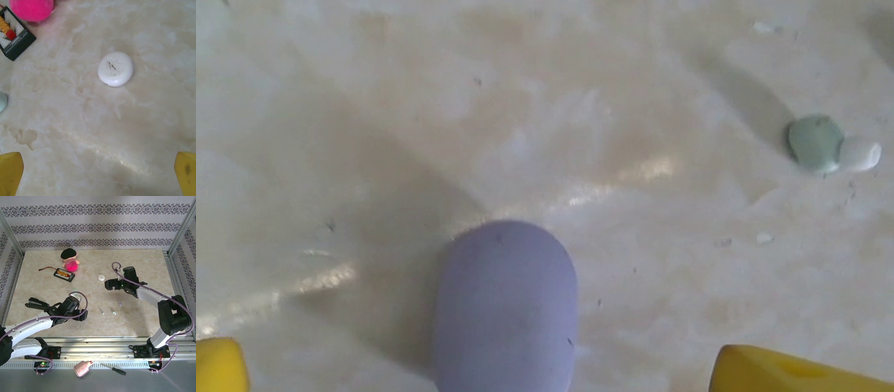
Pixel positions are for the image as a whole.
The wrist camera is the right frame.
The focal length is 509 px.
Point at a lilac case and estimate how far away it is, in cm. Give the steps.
Location: (504, 328)
Opposite edges: (433, 322), (577, 331)
Apparent size = √((577 − 433)² + (331 − 322)²) = 144 px
True size ≈ 4.1 cm
Depth = focal length × true size ÷ apparent size = 509 × 4.1 ÷ 144 = 14.5 cm
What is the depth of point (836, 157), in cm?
17.6
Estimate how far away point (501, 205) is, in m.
0.170
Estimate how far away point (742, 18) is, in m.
0.193
